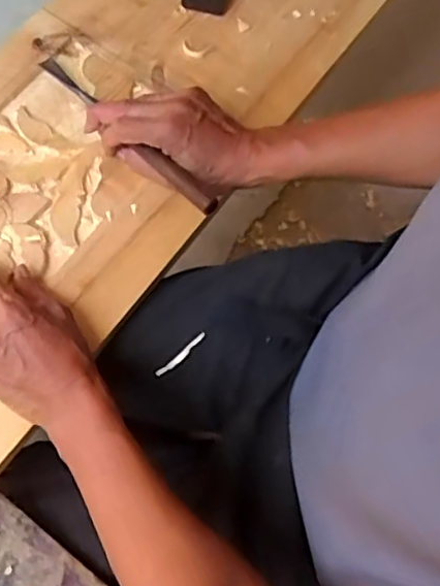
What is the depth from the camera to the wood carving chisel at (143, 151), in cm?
63.0
